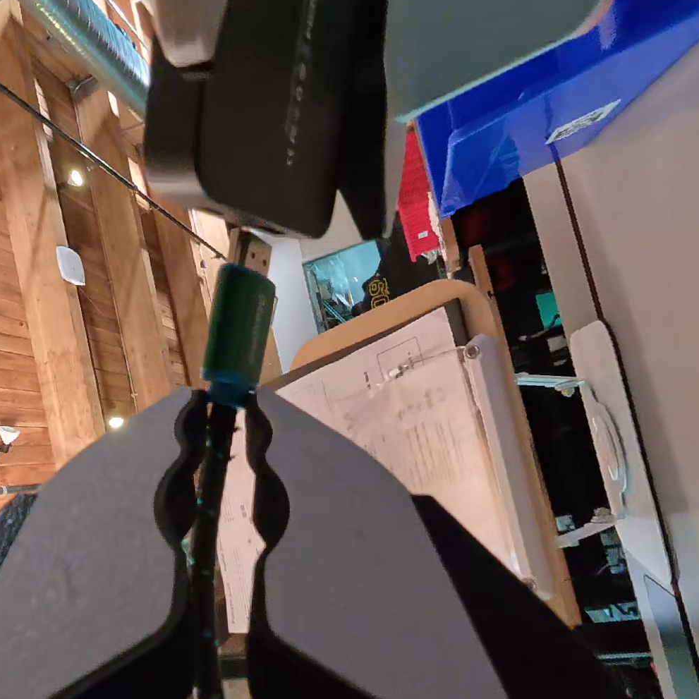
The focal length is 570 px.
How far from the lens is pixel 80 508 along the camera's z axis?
0.080 m

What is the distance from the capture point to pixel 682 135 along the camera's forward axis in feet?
1.094

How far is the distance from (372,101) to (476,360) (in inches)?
14.16

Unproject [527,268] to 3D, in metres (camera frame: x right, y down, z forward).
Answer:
(0.574, -0.236, 2.239)

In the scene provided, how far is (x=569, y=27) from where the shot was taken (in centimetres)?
15.4

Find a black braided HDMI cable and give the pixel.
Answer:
(204, 575)

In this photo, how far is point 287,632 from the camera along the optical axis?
0.215ft

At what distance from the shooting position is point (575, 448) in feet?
6.073

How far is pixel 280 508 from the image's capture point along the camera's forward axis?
0.089 metres

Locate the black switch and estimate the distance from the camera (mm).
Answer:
(266, 62), 119 mm

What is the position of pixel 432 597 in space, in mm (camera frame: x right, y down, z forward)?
(11, 34, 75)

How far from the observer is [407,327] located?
0.562m

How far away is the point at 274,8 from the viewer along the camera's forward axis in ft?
0.389

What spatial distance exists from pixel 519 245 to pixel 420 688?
7.215 ft
